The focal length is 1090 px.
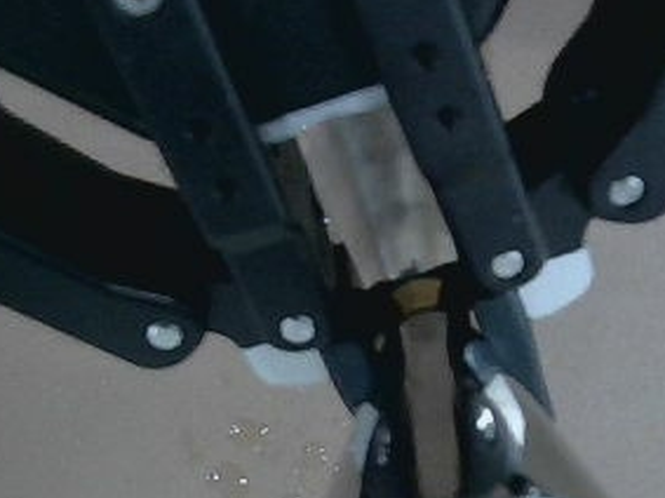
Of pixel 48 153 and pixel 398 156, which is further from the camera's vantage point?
pixel 398 156

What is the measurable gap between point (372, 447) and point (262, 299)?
0.026m

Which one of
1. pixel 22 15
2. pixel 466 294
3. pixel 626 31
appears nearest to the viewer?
pixel 22 15

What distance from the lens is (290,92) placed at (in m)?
0.131

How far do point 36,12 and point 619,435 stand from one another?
278mm

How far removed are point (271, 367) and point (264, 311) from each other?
16mm

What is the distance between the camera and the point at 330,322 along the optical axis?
0.512ft

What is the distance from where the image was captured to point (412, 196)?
18.2 cm

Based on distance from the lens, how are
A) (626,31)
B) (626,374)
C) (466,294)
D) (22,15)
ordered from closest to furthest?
(22,15) → (626,31) → (466,294) → (626,374)

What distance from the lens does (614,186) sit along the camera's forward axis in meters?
0.143

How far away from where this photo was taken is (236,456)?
346 mm

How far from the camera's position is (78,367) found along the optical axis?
1.094 ft

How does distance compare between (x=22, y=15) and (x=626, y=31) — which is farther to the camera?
(x=626, y=31)

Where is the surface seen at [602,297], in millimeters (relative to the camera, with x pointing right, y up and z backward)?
(85, -15, -338)

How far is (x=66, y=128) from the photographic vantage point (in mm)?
312

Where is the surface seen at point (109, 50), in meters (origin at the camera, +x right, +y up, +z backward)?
(-0.024, 0.021, -0.120)

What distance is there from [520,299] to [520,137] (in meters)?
0.024

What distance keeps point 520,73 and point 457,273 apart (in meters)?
0.155

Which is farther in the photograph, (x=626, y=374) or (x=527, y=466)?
(x=626, y=374)

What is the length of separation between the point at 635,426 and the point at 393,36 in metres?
0.262

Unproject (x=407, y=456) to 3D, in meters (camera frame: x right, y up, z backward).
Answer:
(0.009, -0.025, -0.130)

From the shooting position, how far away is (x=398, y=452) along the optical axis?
132 mm

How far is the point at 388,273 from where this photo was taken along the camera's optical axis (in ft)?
0.599
